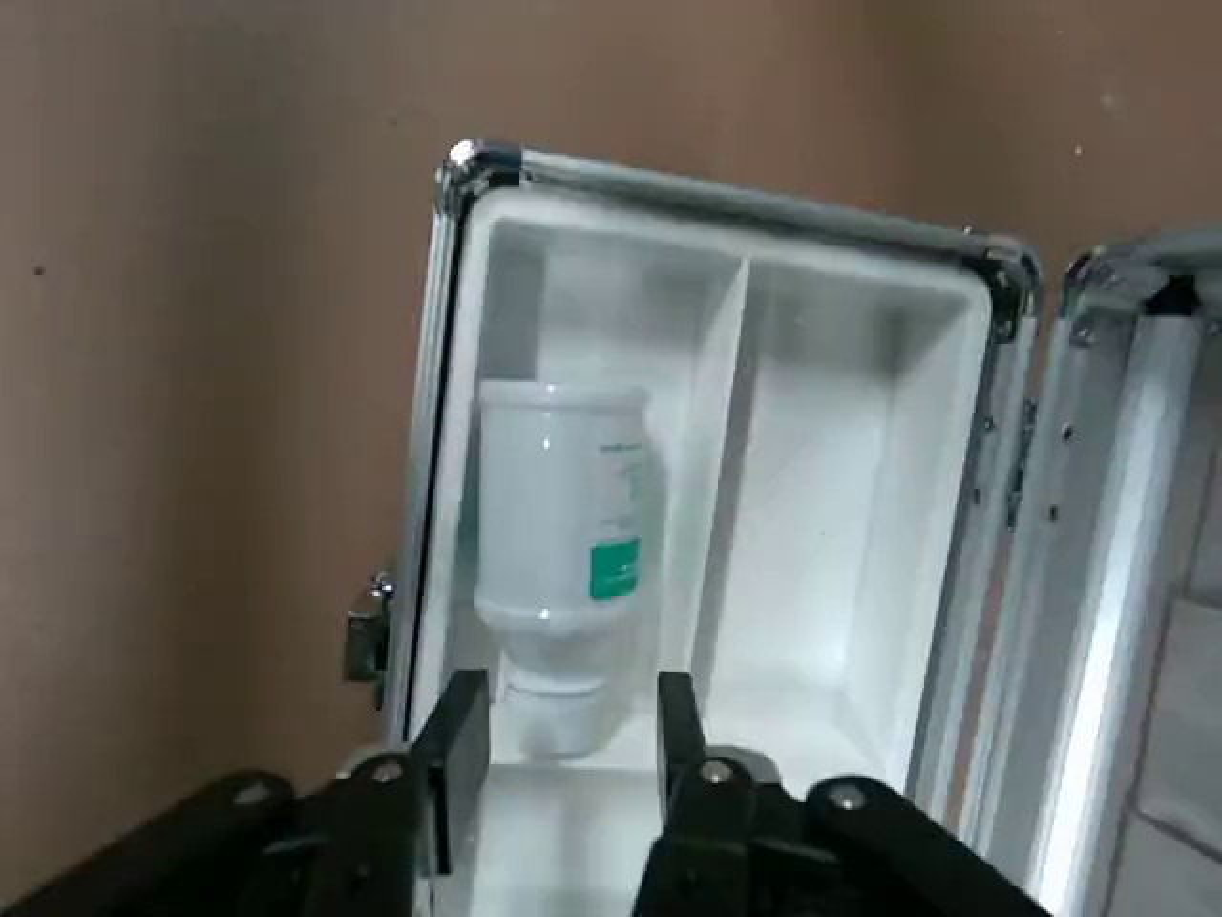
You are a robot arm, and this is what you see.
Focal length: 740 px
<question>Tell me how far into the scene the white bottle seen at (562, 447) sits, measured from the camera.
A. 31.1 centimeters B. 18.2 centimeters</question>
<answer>B.</answer>
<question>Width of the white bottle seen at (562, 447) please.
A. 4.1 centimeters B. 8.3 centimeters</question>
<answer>A.</answer>
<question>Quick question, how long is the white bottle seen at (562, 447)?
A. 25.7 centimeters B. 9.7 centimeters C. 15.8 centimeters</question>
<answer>B.</answer>
